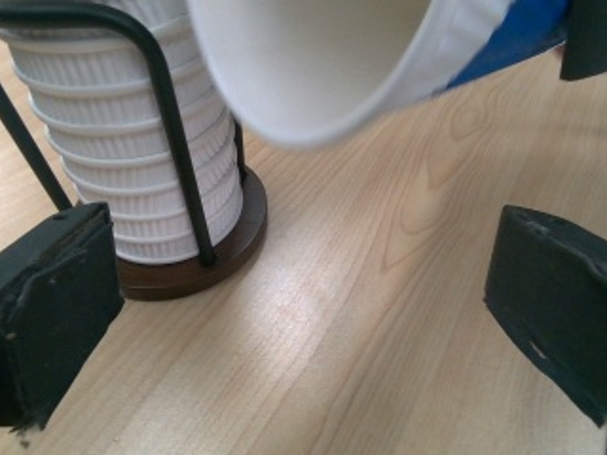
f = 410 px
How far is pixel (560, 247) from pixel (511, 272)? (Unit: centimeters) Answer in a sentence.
The real-world distance between pixel (560, 247) and pixel (511, 272) is approximately 1.3 cm.
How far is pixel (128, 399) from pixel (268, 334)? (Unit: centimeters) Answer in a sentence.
The real-world distance between pixel (128, 399) and pixel (268, 334) is approximately 6.4 cm.
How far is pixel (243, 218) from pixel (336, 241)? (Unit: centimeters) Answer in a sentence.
The real-world distance between pixel (243, 218) and pixel (336, 241) is approximately 5.1 cm.
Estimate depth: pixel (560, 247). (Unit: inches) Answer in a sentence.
Along the camera's viewing axis, pixel (560, 247) is 3.0 in out.
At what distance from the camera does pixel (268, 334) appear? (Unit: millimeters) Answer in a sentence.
The z-distance from the camera to pixel (268, 334) is 184 mm.
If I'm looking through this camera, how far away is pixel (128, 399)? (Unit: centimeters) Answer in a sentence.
The depth of pixel (128, 399) is 16.3 cm.
